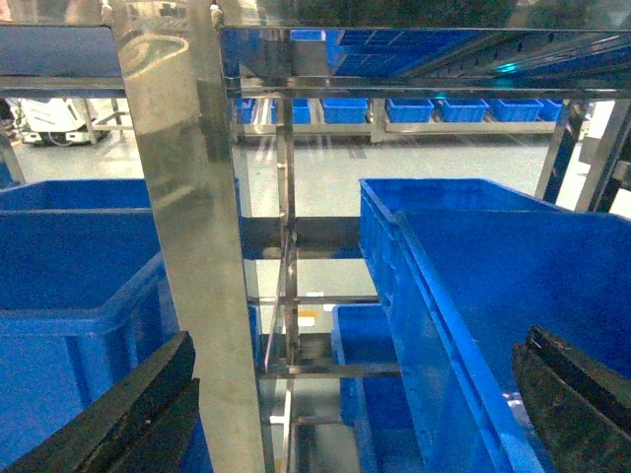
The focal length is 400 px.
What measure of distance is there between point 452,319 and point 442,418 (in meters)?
0.089

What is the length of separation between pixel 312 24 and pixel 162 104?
0.064 metres

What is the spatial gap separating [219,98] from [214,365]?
13.9 cm

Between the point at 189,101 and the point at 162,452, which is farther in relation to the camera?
the point at 189,101

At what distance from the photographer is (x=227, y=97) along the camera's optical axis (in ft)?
0.494

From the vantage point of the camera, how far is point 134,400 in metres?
0.073

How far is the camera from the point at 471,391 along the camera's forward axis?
27.2 centimetres

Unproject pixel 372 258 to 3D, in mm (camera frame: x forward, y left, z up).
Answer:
(804, -95, -23)

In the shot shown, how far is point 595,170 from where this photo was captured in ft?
3.060

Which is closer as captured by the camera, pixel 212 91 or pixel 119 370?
pixel 212 91

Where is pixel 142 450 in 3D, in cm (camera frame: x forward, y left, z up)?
(7.6, 3.5, -3.9)

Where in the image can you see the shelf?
(187,197)

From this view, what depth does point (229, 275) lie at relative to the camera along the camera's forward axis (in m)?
0.188

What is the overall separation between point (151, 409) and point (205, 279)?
113 mm

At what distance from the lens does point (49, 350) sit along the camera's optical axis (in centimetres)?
31.8

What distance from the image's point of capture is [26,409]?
342 mm

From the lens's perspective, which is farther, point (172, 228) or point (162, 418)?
point (172, 228)

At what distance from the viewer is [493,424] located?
23.3 centimetres
